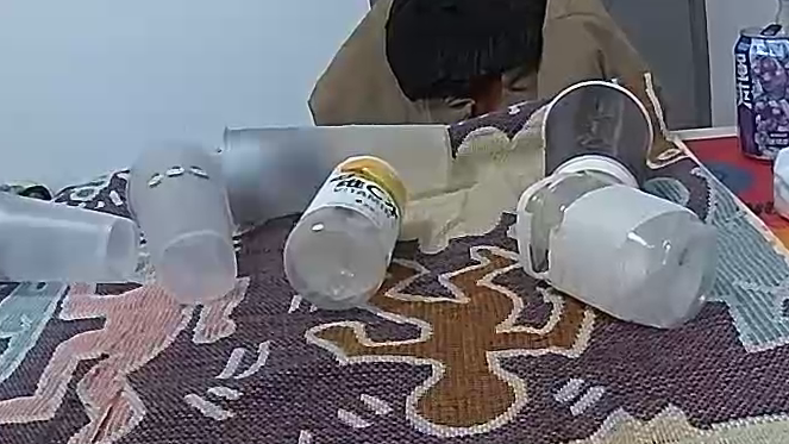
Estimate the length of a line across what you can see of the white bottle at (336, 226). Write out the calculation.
Physical size ≈ 5.8 cm
Edges: (305, 211), (391, 254)
Size in the image = √((391 - 305)² + (254 - 211)²) = 96 px
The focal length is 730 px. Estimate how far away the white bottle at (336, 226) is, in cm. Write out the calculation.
Distance from the camera = focal length × physical size / size in the image = 730 × 5.8 / 96 = 44.1 cm
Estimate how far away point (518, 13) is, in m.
1.03
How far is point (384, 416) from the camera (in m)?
0.35
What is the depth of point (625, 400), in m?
0.32
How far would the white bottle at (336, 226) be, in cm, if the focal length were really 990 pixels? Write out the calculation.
Distance from the camera = focal length × physical size / size in the image = 990 × 5.8 / 96 = 59.8 cm
